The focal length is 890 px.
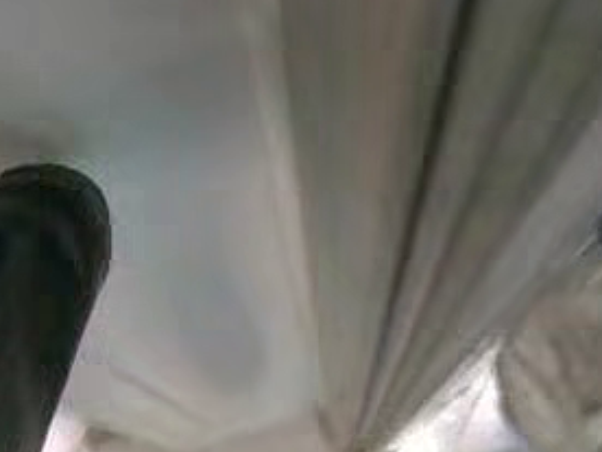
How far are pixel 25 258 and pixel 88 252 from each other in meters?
0.015

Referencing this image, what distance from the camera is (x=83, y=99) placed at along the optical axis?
9.7 centimetres

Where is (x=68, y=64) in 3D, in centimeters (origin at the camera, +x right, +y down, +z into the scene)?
(-2.4, -1.7, 9.2)

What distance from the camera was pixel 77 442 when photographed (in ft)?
2.348

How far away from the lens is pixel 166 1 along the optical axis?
89mm

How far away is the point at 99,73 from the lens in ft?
0.309

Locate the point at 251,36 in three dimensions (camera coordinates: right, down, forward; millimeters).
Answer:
(-5, -21, 95)

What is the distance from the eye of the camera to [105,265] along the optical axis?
92mm

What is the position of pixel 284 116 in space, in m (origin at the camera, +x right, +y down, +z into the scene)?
(-0.002, -0.013, 0.108)

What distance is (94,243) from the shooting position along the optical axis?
9.2 cm

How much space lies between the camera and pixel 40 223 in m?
0.079

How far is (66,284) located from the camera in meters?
0.083

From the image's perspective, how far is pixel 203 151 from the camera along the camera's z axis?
11.1 cm
